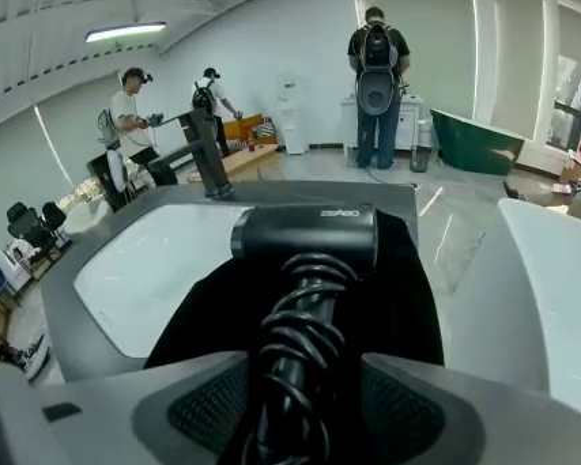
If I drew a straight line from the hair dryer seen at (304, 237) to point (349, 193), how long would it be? 0.25 metres
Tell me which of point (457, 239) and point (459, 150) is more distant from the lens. Point (459, 150)
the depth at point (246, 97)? 3.42 metres
